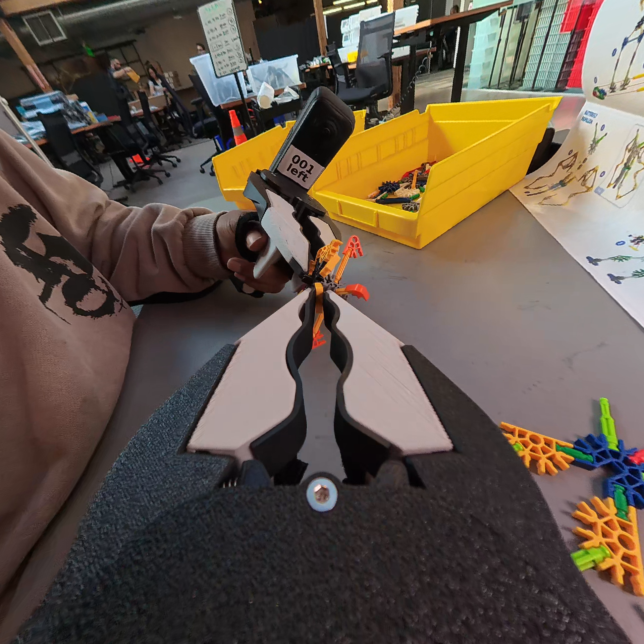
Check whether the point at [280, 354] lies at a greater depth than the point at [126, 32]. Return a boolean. False
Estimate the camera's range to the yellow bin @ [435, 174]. Approximately 282 mm
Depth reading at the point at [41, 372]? Approximately 209 mm
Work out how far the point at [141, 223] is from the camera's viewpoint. Approximately 315 mm
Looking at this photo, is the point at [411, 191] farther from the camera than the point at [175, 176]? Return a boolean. False
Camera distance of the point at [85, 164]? Approximately 2855 mm
